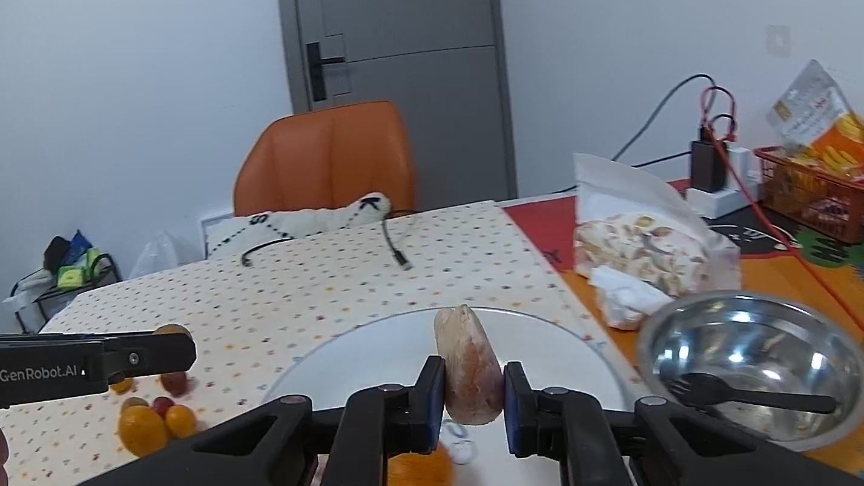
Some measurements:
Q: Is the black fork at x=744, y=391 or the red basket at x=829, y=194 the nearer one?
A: the black fork
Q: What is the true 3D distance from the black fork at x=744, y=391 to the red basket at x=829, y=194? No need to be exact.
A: ~37 cm
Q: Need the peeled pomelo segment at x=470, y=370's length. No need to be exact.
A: ~4 cm
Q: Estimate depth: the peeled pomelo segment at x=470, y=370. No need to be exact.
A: ~12 cm
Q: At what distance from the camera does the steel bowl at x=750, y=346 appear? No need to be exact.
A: ~25 cm
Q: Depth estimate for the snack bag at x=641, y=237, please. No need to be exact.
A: ~36 cm
